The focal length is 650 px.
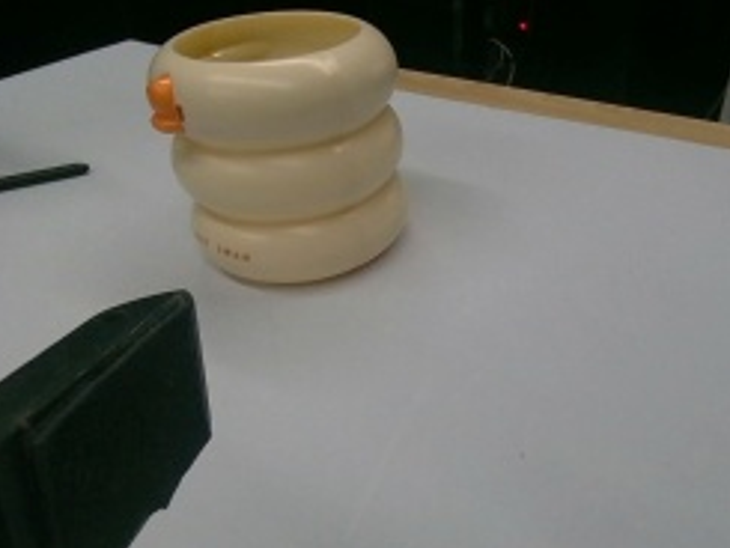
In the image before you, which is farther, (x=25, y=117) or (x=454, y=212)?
(x=25, y=117)

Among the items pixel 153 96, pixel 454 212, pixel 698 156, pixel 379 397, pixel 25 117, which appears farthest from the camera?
pixel 25 117

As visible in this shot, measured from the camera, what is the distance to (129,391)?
7.5cm

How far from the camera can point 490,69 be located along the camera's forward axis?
185.0 cm

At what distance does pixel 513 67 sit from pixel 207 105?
1.71 meters

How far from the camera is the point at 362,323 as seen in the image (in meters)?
0.27

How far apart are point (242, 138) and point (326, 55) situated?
0.147 ft

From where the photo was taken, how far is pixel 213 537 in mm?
197

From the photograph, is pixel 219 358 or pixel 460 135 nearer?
pixel 219 358

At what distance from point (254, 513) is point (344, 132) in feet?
0.48

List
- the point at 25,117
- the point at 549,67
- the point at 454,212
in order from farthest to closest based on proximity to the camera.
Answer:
the point at 549,67 → the point at 25,117 → the point at 454,212

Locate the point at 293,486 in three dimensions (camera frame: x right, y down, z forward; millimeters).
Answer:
(-22, 67, 208)

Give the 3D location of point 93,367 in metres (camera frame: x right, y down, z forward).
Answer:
(-0.028, 0.010, 0.072)

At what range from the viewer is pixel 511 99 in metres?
0.53

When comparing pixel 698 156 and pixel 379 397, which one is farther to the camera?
pixel 698 156

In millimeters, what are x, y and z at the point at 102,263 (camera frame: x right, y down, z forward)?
(-124, -5, 335)

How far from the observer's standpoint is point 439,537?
18.5 centimetres

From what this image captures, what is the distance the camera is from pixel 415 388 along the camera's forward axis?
0.24 meters

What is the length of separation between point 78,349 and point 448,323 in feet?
0.66

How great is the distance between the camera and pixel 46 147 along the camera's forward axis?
465mm

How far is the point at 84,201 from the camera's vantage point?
15.53 inches

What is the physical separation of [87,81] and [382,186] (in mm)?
377

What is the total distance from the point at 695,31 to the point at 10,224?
5.092ft
